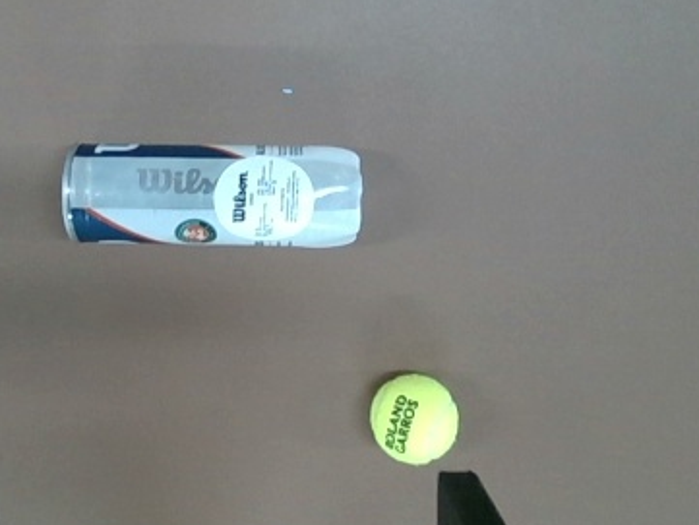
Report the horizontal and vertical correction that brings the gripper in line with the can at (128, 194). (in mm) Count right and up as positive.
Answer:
(-83, 30)
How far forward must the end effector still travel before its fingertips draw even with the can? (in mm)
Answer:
370
